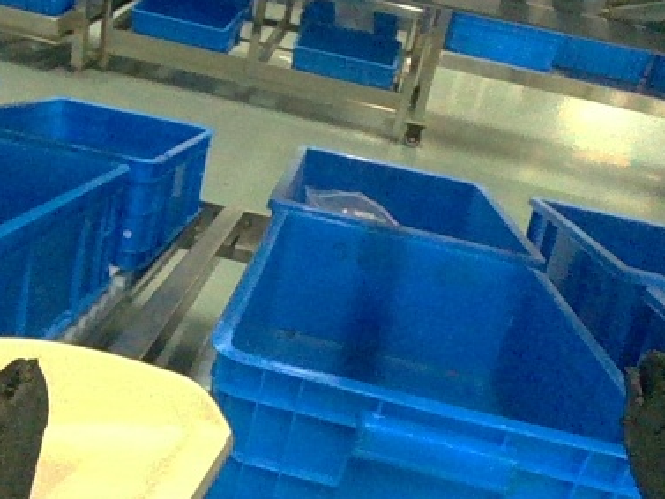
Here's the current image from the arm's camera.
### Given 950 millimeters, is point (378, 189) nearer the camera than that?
nope

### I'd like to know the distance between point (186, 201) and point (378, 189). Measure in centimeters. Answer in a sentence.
Point (186, 201) and point (378, 189) sit about 35.0 centimeters from each other.

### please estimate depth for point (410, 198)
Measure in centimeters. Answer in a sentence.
Looking through the camera, point (410, 198) is about 130.0 centimeters away.

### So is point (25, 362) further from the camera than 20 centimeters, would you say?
nope

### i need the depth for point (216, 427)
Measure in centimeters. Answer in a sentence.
Point (216, 427) lies at roughly 37.6 centimeters from the camera.

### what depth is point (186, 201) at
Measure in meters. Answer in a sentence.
The camera sees point (186, 201) at a depth of 1.199 meters.

